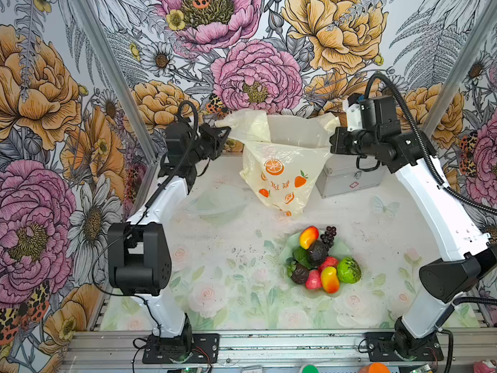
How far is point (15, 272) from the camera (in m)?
0.606
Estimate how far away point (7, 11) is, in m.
0.589
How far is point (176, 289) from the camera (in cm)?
86.0
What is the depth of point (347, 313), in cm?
81.2
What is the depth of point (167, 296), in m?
0.536
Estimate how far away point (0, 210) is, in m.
0.572
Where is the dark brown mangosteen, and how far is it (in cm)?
(300, 275), 80.8 cm
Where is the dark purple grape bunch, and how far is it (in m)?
(327, 238), 0.903 m
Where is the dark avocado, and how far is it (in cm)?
(318, 251), 83.0 cm
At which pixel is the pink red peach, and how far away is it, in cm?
(313, 281), 81.4 cm
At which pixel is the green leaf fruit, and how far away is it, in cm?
(301, 255), 86.4 cm
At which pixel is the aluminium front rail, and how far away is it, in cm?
(496, 344), 76.8 cm
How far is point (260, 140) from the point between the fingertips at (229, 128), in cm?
10.5
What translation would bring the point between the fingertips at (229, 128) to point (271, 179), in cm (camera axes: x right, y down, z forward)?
12.9, 16.0, -3.3
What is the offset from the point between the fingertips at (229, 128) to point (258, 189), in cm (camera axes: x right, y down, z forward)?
8.6, 19.2, 4.3
